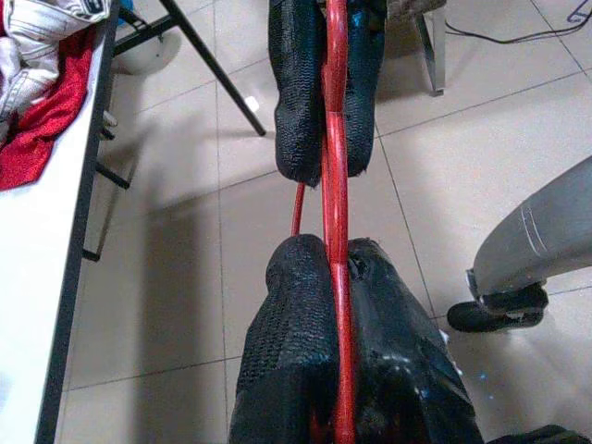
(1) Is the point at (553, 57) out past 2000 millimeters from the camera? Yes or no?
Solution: No
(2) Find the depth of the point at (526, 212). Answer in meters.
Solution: 0.424 meters
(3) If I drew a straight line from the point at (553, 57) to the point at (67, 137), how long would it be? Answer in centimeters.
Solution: 122.3 centimeters
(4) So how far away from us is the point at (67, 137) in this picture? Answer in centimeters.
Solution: 44.2 centimeters
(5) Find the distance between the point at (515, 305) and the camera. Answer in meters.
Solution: 0.581 meters
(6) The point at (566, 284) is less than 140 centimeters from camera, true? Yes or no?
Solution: Yes
